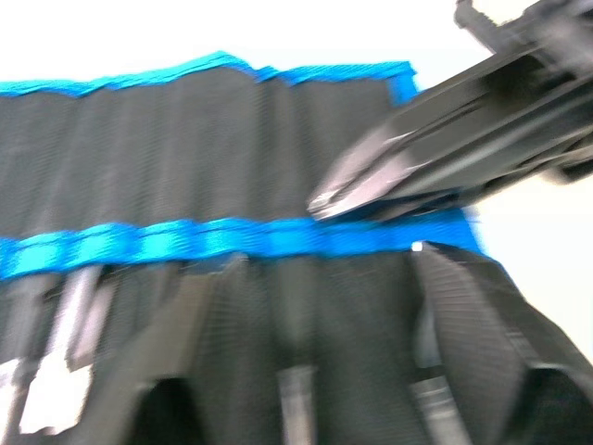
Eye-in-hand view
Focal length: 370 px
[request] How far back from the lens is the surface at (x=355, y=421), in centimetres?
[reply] That's 9.0 cm.
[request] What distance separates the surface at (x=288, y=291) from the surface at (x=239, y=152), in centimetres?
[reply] I get 5.9 cm.
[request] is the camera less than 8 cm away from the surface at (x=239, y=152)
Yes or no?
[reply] no
